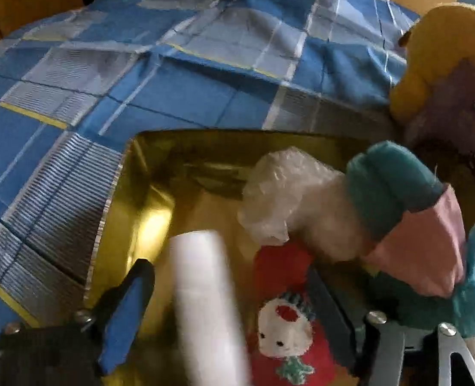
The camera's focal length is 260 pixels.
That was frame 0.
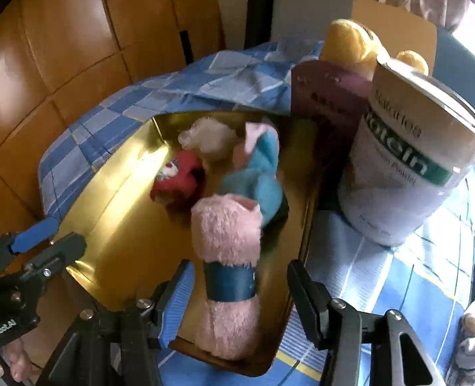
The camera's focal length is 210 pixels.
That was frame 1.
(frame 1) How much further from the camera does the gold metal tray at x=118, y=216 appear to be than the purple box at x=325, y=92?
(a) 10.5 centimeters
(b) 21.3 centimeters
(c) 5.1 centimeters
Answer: c
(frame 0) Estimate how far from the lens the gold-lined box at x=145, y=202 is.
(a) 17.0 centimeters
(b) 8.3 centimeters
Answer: a
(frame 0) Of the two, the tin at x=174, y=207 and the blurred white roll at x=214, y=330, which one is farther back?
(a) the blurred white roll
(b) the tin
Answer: b
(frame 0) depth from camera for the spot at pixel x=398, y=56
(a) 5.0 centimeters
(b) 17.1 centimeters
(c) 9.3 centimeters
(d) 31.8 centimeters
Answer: d
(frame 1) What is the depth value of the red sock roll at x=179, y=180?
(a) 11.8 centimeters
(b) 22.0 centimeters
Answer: b
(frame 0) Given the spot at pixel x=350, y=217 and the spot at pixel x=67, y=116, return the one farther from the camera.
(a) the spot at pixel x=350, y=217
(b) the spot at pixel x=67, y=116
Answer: b
